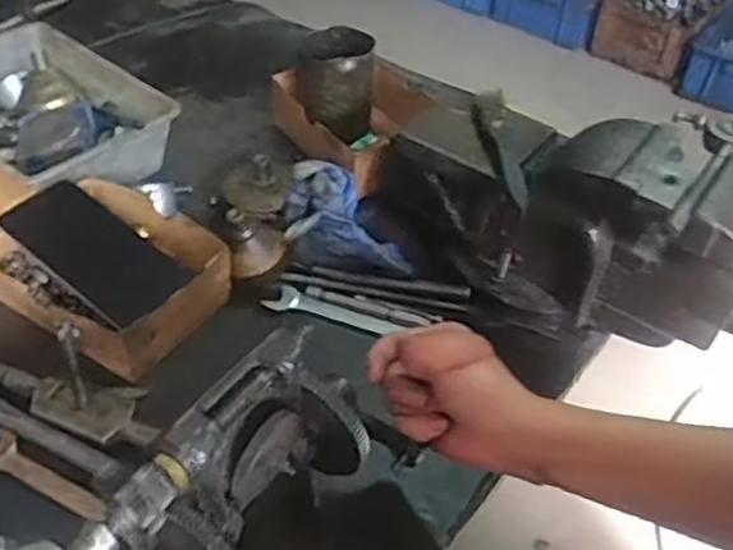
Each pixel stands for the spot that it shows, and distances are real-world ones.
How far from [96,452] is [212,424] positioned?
0.209m

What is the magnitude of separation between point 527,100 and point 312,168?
1.915m

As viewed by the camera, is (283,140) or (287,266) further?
(283,140)

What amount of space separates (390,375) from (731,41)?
2.154 m

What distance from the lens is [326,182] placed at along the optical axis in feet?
2.318

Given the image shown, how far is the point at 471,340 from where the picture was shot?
0.497 meters

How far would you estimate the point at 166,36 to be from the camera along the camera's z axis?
1.004 m

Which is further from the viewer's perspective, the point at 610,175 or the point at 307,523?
the point at 610,175

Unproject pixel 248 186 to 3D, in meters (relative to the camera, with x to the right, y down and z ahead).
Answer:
(-0.111, -0.084, 0.759)

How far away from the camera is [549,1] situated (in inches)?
95.67

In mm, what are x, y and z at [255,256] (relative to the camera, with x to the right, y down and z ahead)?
(-94, -16, 679)

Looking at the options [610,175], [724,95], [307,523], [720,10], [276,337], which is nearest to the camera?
[276,337]

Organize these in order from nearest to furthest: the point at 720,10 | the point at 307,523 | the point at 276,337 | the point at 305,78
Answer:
the point at 276,337 < the point at 307,523 < the point at 305,78 < the point at 720,10

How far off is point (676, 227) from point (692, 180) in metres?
0.048

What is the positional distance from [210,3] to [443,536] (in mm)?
800

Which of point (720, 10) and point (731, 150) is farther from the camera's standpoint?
point (720, 10)

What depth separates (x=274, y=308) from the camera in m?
0.689

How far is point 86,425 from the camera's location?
56.3 cm

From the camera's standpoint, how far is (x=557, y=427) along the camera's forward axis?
475mm

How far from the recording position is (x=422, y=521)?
1.813 feet

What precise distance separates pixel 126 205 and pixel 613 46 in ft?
6.421

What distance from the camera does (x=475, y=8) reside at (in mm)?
2520

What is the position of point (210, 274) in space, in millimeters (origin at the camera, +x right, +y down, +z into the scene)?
(-122, -1, 630)
